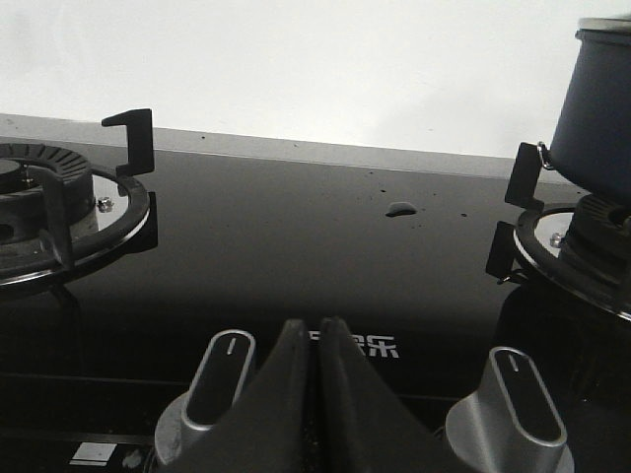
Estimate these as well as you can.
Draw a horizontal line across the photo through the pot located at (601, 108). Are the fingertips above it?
No
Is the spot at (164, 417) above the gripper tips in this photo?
No
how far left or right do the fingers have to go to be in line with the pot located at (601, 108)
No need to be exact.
Right 16 cm
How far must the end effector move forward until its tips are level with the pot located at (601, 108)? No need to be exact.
18 cm
